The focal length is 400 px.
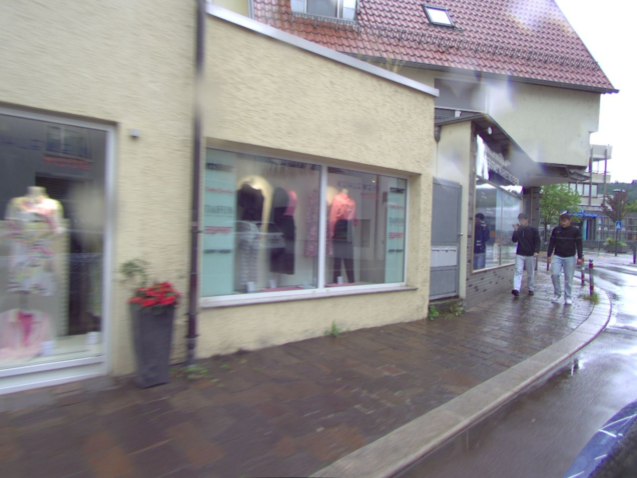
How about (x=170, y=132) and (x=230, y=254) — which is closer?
(x=170, y=132)

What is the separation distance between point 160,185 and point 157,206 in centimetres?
22

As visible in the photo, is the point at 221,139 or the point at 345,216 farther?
the point at 345,216

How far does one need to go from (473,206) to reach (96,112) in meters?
6.46

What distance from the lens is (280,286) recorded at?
5.61 meters

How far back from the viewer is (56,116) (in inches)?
133

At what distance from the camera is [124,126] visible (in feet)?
12.1

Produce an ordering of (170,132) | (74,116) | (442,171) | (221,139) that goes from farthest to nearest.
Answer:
(442,171) → (221,139) → (170,132) → (74,116)

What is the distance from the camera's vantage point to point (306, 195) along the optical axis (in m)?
6.22

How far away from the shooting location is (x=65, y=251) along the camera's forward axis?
4.25 metres

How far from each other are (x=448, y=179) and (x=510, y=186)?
13.5 ft

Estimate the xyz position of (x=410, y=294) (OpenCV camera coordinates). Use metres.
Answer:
(1.44, 0.83, 6.36)

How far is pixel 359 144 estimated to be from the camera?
5.62 meters

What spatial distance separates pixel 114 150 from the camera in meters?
3.52

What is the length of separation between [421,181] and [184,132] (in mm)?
3942

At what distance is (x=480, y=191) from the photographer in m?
7.93

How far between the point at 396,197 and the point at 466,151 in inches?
83.4

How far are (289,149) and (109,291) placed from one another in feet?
8.46

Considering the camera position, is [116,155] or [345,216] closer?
[116,155]

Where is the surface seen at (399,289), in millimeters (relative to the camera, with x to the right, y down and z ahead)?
(1246, 748, 6213)

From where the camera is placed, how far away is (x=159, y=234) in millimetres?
3944

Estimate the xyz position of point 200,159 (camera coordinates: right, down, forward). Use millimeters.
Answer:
(-1212, -786, 3986)

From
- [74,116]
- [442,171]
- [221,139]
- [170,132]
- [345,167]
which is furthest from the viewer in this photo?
[442,171]
